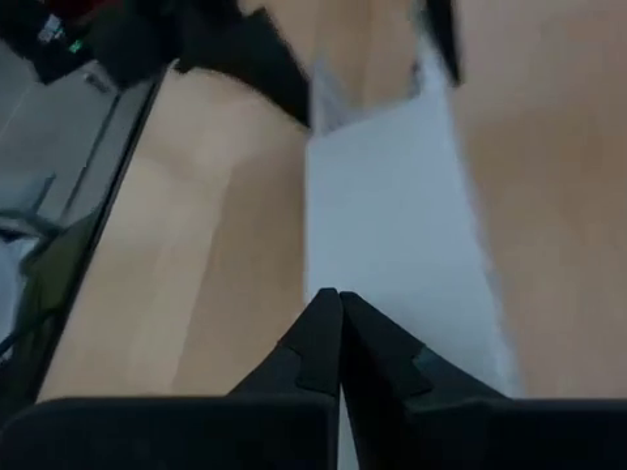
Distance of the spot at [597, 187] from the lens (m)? 0.19
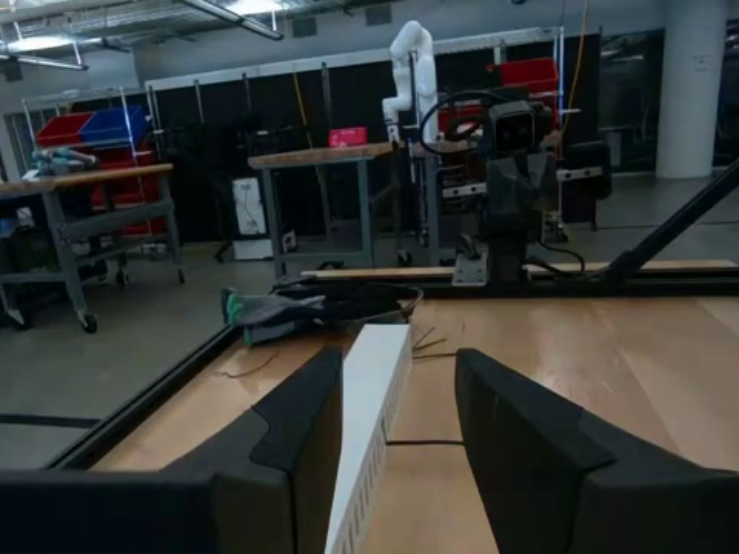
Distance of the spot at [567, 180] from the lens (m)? 0.57
